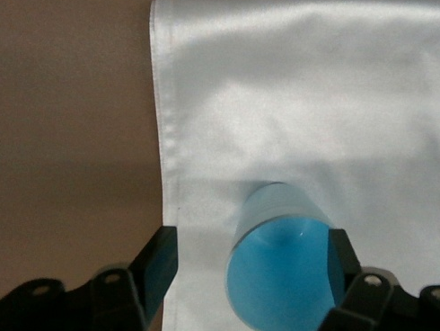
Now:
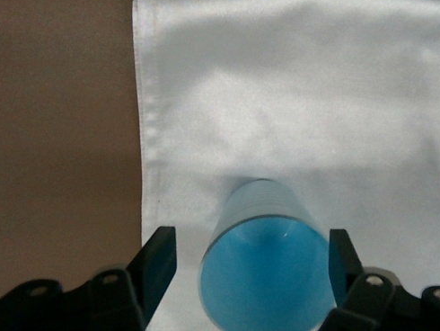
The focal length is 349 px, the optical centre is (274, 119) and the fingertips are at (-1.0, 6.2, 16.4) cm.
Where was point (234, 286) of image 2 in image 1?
[257, 286]
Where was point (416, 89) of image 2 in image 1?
[418, 91]
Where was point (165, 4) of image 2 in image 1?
[180, 23]
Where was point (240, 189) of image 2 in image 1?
[256, 193]
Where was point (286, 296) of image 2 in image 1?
[304, 293]
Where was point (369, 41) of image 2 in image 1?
[371, 48]
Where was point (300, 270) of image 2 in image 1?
[317, 267]
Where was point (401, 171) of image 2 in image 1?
[408, 169]
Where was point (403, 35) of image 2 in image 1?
[403, 40]
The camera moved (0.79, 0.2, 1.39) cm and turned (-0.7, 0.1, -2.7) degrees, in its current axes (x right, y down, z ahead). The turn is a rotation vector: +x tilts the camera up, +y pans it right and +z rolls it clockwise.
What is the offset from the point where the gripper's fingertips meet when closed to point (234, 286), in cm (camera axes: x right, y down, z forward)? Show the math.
In image 1: (257, 286)
Lens distortion: small
Corrected for the turn = (257, 286) rotated by (0.7, -0.1, 2.7) degrees = (249, 280)
Parallax in x = 249 - 234 = 15 px
Pixels from centre = 249 - 274 = -25 px
Depth = (focal length * move right - pixels from centre * move ahead) / parallax = (349 * 0.79 - (-25) * 1.39) / 15 = (275.71 - (-34.75)) / 15 = 310.46 / 15 = 20.7 cm
Right of the camera = (x - centre x) * depth / focal length = (234 - 274) * 20.7 / 349 = -2.4 cm
Down from the camera = (y - centre y) * depth / focal length = (286 - 119) * 20.7 / 349 = 9.9 cm
From the fingertips = (right, down, depth) - fingertips = (-2.4, 9.9, 20.7) - (-1.0, 6.2, 16.4) = (-1.4, 3.7, 4.3) cm
Between the fingers? no
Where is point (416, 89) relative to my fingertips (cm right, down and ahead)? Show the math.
In image 1: (418, 91)
Lens distortion: small
Corrected for the turn = (418, 91) rotated by (0.7, -0.1, 2.7) degrees = (419, 94)
Parallax in y = 94 - 89 = 5 px, too small to triangulate
Depth by eye ≈ 25.2 cm
Right of the camera = (x - centre x) * depth / focal length = (416 - 274) * 25.2 / 349 = 10.3 cm
Down from the camera = (y - centre y) * depth / focal length = (89 - 119) * 25.2 / 349 = -2.2 cm
From the fingertips = (right, down, depth) - fingertips = (10.3, -2.2, 25.2) - (-1.0, 6.2, 16.4) = (11.3, -8.4, 8.8) cm
Between the fingers? no
